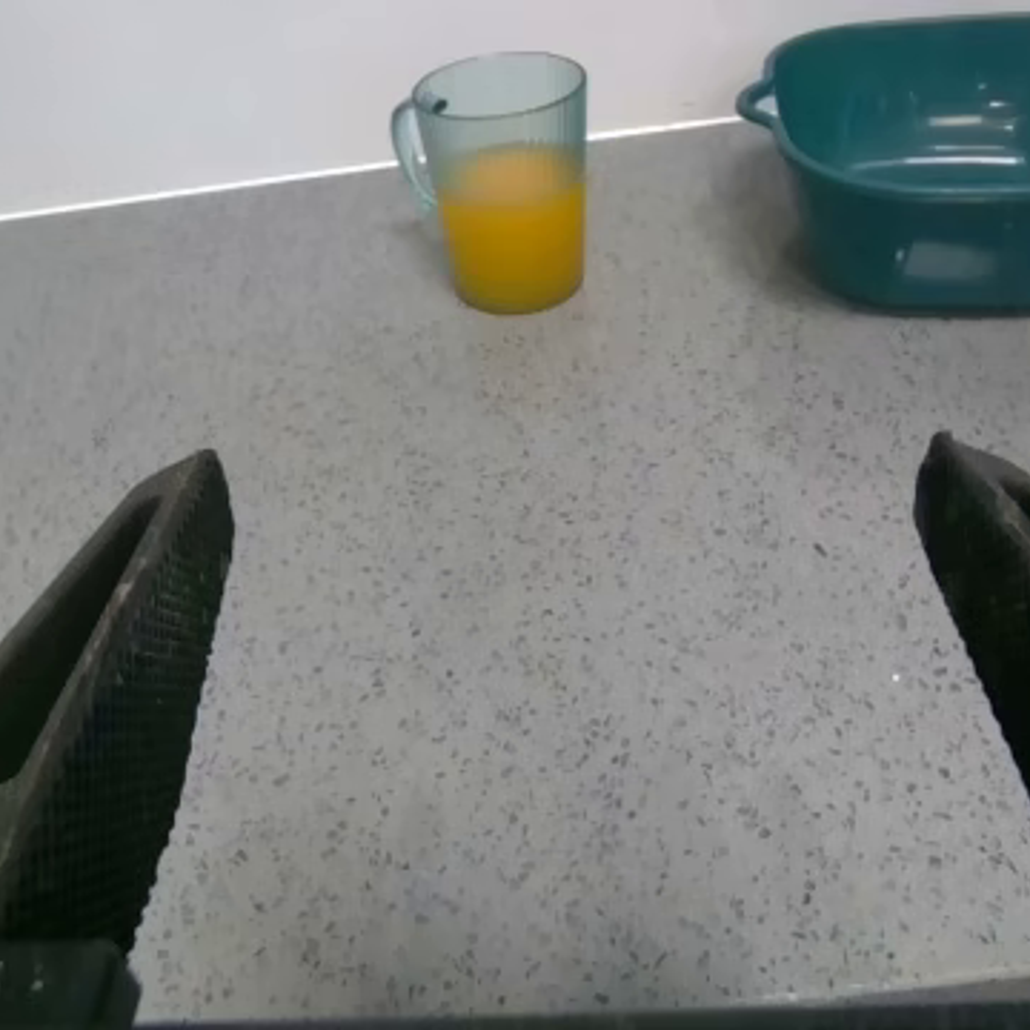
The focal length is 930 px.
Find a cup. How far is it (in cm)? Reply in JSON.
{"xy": [496, 87], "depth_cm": 47.6}
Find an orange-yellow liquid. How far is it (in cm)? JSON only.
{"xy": [513, 198], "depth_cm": 44.2}
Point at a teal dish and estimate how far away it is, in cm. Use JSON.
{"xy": [1017, 147], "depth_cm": 52.6}
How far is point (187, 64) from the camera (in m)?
0.60
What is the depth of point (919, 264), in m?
0.41
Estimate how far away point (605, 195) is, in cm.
57.8
